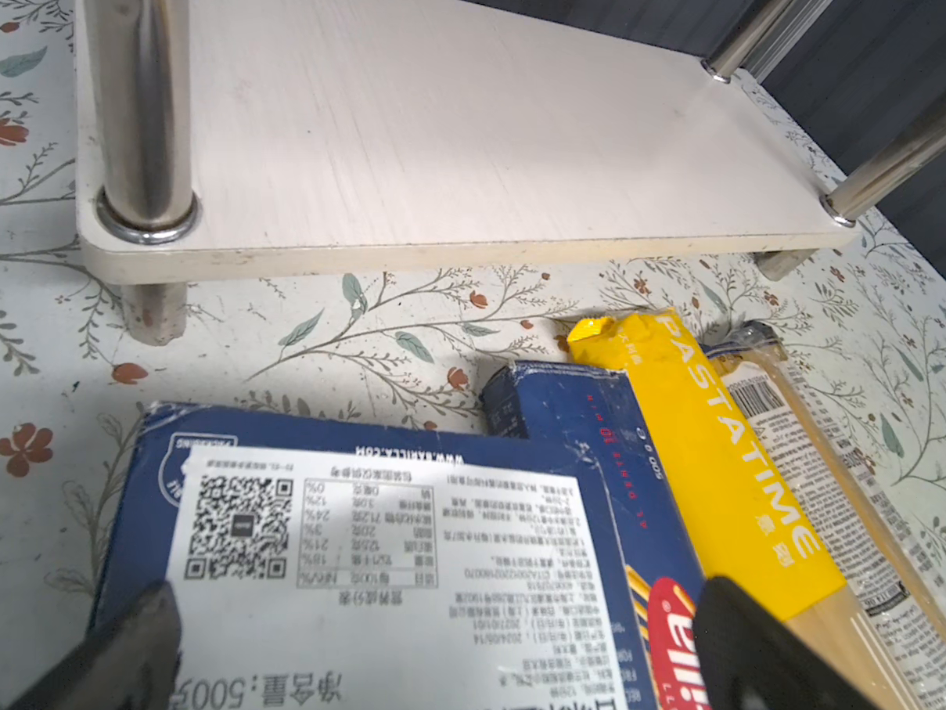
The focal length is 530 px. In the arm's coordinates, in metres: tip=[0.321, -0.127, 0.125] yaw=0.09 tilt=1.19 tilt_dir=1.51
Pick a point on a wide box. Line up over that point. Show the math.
Wide box: at (375, 571)
Going straight down, the gripper lands at: (378, 650)
Error right in the image ≈ -0.002 m
Error up in the image ≈ 0.016 m
Image right, in the arm's axes = (cos(yaw), sin(yaw)) = (cos(0.09), sin(0.09)) = (0.996, 0.090)
Image up, in the arm's axes = (-sin(yaw), cos(yaw)) = (-0.090, 0.996)
Move = error right * image right + error up * image up = -0.002 * (0.996, 0.090) + 0.016 * (-0.090, 0.996) = (-0.003, 0.016) m
Target = tip + move = (0.321, -0.127) + (-0.003, 0.016) = (0.318, -0.111) m
Length of the move = sqrt((-0.003)^2 + 0.016^2) = 0.016 m
Lined up already (within 0.02 m)? 0.016 < 0.02, so yes
